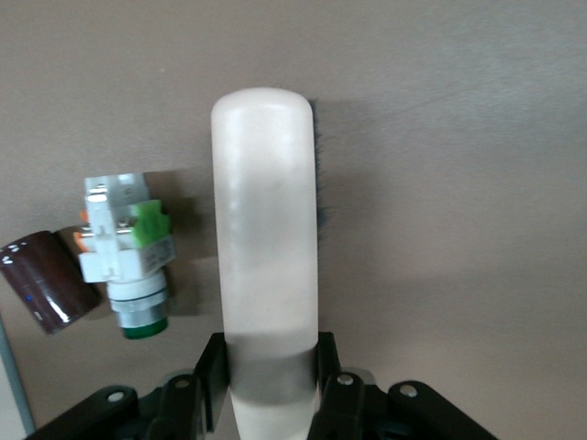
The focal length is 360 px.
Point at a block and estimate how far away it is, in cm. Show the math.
Location: (47, 279)
Endpoints: (20, 239), (76, 319)
Size in pixels = sqrt((76 - 20)**2 + (319 - 239)**2) = 98 px
Physical size ~ 4.8 cm
Depth = focal length * physical size / size in pixels = 360 * 4.8 / 98 = 17.6 cm
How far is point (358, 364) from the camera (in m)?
0.19
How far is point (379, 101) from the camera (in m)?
0.16
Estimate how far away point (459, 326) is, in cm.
17.8
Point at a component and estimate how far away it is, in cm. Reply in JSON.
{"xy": [124, 250], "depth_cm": 15.3}
